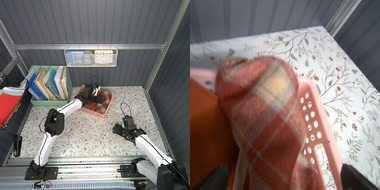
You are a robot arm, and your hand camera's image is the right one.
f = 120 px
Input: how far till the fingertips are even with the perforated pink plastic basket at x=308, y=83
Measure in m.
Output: 0.116 m
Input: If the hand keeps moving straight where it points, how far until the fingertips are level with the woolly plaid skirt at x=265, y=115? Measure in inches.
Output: 1.4 in
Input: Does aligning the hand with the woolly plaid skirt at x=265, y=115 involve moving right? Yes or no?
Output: no
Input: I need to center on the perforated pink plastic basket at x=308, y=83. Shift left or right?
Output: right
